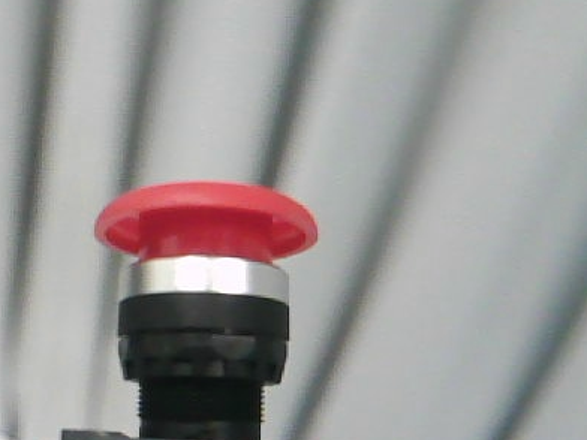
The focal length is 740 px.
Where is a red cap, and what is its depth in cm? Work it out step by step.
Position in the image: (252, 222)
Edge pixels: (98, 218), (315, 224)
Span in pixels = √((315 − 98)² + (224 − 218)²) = 217 px
Actual span ≈ 3.7 cm
Distance from the camera = focal length × actual span / span in pixels = 740 × 3.7 / 217 = 12.6 cm
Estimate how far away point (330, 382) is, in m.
0.571
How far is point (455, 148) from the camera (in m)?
0.468
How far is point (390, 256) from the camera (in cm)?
52.0
